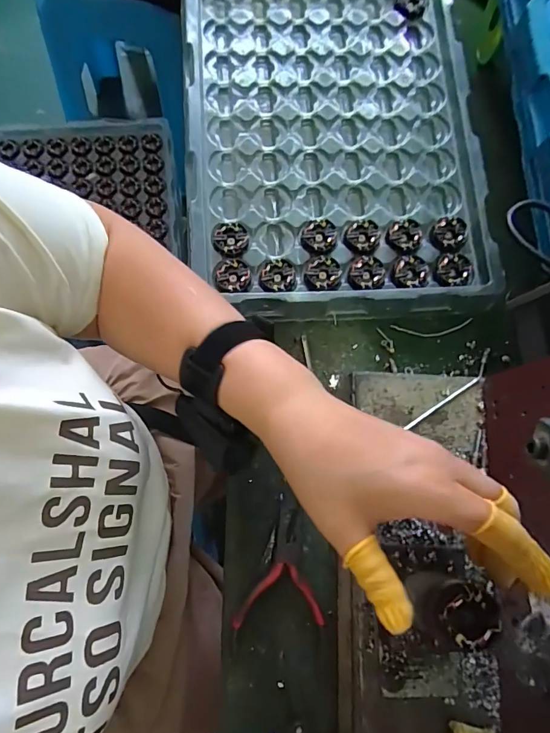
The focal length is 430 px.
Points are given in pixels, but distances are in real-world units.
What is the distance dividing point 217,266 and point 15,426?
23.5 centimetres

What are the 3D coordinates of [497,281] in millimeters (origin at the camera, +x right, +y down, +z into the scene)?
(188, -69, 398)

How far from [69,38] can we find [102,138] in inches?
19.59

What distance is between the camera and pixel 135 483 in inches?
10.62

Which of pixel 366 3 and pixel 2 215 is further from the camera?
pixel 366 3

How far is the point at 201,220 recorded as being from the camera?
384 mm

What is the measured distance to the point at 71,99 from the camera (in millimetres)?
1331

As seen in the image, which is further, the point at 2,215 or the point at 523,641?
the point at 2,215

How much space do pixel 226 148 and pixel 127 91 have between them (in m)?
1.571

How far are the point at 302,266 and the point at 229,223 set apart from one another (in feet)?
0.255

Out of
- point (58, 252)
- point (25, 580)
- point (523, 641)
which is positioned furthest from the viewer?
point (58, 252)

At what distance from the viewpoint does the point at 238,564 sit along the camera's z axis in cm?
32.1

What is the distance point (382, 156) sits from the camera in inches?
17.59

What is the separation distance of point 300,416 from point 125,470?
0.393 feet

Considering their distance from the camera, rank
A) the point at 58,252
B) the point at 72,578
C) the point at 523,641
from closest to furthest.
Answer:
the point at 523,641, the point at 72,578, the point at 58,252

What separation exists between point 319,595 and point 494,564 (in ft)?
0.458

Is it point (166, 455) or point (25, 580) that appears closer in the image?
point (25, 580)

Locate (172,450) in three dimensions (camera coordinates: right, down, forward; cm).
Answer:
(-12.4, 10.4, 49.5)

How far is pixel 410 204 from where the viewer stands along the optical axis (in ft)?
1.414

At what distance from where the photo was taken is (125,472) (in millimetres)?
260

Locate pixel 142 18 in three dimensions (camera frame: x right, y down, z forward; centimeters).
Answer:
(-27.2, -68.6, 91.2)

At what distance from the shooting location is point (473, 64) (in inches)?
19.42

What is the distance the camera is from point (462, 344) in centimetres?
40.2
